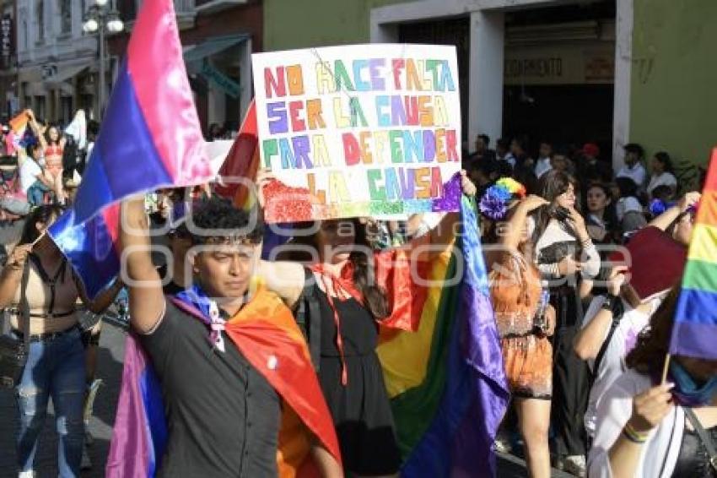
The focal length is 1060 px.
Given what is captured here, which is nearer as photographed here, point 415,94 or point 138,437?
point 138,437

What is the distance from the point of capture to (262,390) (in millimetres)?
3393

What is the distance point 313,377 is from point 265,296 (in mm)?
341

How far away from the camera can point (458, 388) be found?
4.77 meters

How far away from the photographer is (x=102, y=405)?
23.8ft

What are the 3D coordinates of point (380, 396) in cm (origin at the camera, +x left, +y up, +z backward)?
(-9, -64, -432)

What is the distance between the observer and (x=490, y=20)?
46.1ft

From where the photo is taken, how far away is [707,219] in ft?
8.69

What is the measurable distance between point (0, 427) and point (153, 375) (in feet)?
12.5

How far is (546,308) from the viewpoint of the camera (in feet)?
18.0

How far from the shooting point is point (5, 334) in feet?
17.5

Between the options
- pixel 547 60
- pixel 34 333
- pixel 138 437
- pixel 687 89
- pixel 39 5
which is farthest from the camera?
pixel 39 5

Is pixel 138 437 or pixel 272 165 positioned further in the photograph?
pixel 272 165

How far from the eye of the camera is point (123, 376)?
3.39 m

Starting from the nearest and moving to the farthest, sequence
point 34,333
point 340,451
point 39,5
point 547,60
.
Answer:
1. point 340,451
2. point 34,333
3. point 547,60
4. point 39,5

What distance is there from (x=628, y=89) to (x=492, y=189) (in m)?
6.66

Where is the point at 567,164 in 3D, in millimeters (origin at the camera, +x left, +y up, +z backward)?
(-1744, 624, -8859)

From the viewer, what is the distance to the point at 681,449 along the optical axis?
2.76 meters

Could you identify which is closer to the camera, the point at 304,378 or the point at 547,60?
the point at 304,378

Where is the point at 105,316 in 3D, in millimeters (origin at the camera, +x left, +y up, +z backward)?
(2498, -763, -10484)

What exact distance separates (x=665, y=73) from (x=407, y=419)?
24.0 feet

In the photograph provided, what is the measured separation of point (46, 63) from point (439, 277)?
39407 millimetres

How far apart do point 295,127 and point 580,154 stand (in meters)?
6.71
